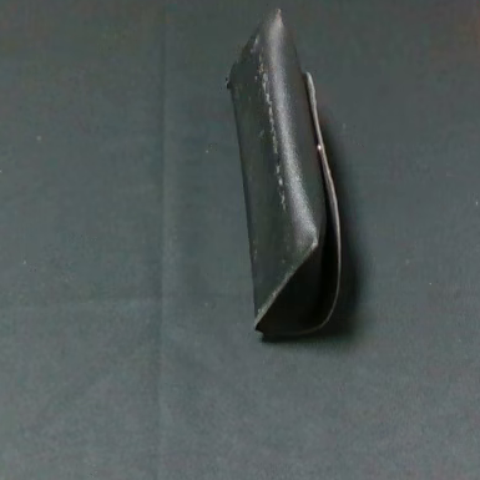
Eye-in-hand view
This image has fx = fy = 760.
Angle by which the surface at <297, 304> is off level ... 85°
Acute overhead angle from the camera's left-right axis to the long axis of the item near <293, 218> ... 85°
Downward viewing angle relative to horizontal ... 55°
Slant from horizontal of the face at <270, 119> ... 68°
